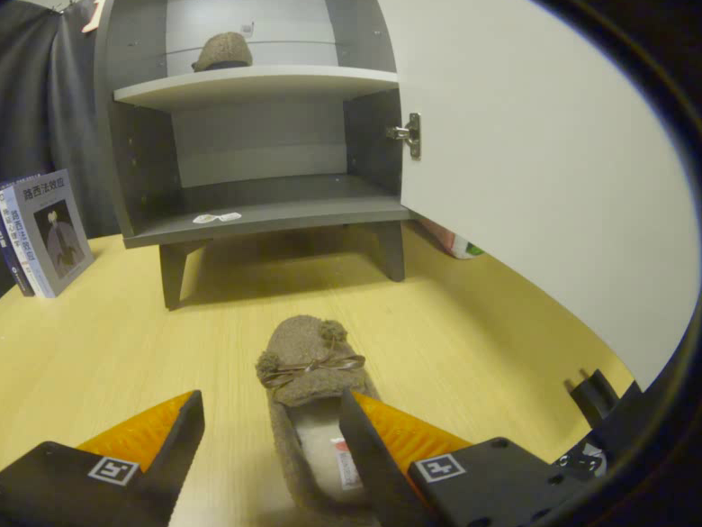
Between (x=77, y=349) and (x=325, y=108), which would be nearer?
(x=77, y=349)

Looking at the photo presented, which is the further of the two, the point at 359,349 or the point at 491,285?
the point at 491,285

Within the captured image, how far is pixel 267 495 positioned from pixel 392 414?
5.38 inches

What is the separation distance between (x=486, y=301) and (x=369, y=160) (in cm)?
31.2

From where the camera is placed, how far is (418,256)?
0.536 meters

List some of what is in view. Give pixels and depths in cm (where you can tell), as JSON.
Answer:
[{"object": "light wooden floor", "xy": [73, 368], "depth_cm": 20.7}, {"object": "small white tag", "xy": [211, 217], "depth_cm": 31.4}, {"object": "slipper", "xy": [311, 395]}, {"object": "metal hinge", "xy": [408, 133], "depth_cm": 30.9}, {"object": "shoe cabinet", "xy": [253, 98], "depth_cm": 39.2}]

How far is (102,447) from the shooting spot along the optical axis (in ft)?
0.179

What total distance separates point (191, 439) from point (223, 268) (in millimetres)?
398

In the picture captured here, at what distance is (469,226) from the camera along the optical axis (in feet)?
0.861

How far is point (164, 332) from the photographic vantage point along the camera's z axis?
0.977 feet

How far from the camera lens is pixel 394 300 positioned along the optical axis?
0.401m

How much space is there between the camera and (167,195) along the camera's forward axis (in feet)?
1.268

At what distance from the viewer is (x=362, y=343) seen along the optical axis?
1.042ft

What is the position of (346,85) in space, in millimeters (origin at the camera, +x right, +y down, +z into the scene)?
(13, -265, 320)

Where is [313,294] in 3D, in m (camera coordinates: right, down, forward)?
(-0.051, 0.049, 0.405)

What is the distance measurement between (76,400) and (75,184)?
826 millimetres

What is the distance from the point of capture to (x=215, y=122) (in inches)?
17.56

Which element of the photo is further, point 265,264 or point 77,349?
point 265,264
